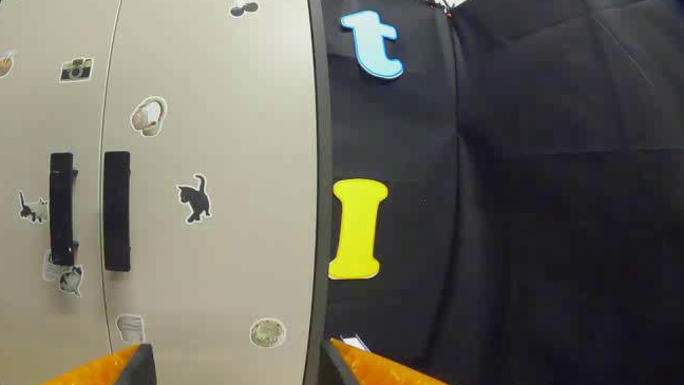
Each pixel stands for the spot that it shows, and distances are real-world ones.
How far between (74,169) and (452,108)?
1.09 metres

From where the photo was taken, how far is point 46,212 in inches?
11.79

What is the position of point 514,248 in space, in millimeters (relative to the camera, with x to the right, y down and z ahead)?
(523, 174, 892)

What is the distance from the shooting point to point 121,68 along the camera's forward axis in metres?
0.33

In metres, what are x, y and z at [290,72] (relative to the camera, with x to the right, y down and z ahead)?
(-0.054, -0.164, 0.380)

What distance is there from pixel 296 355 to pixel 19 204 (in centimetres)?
43.7

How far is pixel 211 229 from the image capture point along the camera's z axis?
13.95 inches

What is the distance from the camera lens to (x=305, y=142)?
0.38 m

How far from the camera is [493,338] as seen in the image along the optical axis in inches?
34.96

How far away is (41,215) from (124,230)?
14.2cm

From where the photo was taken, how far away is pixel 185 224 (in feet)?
1.14

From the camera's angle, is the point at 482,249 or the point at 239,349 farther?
the point at 482,249

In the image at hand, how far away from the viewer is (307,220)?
384mm

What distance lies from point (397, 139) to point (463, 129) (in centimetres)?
28.5

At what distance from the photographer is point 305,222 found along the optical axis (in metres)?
0.38

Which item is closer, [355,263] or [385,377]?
[385,377]

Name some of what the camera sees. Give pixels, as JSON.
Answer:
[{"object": "wall", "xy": [561, 177]}]
